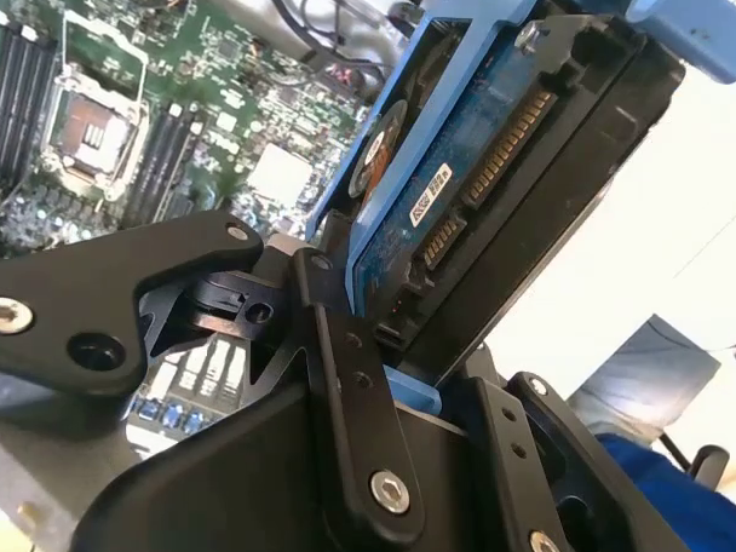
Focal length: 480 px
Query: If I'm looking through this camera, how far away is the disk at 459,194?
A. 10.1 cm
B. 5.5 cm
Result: A. 10.1 cm
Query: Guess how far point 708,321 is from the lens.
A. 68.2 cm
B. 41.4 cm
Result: A. 68.2 cm
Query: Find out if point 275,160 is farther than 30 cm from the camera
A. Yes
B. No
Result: A. Yes
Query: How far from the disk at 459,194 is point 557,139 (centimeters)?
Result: 2.1 cm
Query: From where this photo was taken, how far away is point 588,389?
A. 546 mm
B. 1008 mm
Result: B. 1008 mm
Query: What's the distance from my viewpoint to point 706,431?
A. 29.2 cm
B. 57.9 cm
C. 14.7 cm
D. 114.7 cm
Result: D. 114.7 cm
